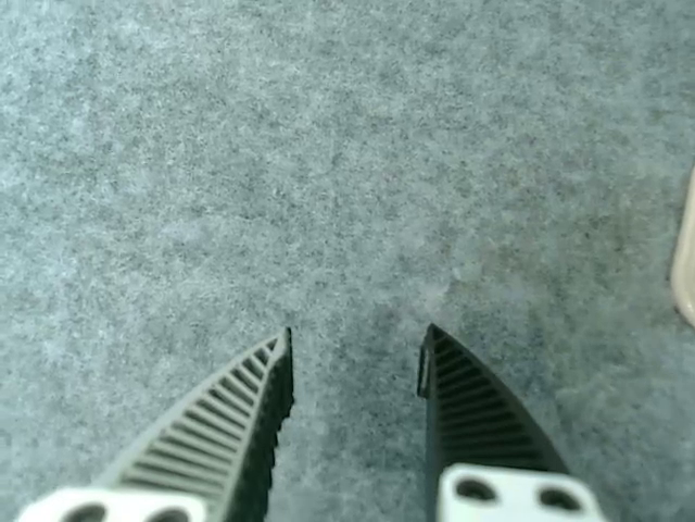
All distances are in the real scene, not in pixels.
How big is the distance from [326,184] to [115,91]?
0.091 metres

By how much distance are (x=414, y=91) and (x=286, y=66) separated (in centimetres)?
5.0

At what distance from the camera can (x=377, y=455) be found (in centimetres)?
15.1

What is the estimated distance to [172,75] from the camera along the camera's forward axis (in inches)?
7.45

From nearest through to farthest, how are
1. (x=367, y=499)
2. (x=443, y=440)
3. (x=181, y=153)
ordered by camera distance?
(x=443, y=440) < (x=367, y=499) < (x=181, y=153)

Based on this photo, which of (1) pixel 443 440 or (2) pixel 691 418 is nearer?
(1) pixel 443 440

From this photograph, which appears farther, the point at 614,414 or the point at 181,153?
the point at 181,153

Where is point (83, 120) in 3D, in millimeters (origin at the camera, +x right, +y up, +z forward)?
(-100, 54, 186)

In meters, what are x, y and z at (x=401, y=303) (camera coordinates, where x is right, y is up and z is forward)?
(0.018, -0.013, 0.162)

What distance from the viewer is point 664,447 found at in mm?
148

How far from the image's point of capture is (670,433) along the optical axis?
148mm

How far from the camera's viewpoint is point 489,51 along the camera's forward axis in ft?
0.607

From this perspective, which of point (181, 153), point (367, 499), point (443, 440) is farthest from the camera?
point (181, 153)

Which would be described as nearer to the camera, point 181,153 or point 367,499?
point 367,499

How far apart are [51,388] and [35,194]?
0.231ft

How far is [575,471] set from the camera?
0.147m

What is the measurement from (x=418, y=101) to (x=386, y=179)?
0.109ft

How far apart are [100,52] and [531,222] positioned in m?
0.176

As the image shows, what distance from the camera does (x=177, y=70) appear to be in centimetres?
19.0

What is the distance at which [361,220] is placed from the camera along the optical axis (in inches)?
6.70

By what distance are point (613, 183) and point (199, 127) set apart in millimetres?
149

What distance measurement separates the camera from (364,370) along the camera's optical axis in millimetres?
157

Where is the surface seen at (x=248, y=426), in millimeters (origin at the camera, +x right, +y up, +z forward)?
(-18, -30, 92)
